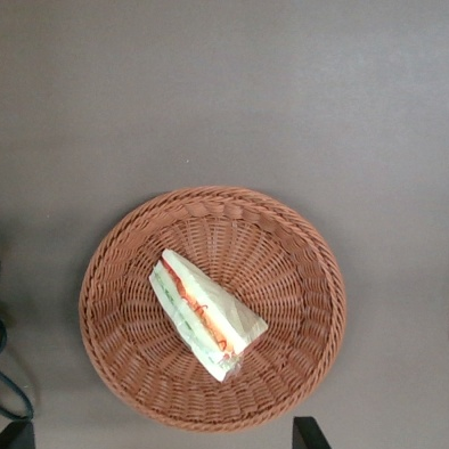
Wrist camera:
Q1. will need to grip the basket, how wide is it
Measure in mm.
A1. 292 millimetres

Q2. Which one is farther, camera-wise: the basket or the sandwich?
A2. the basket

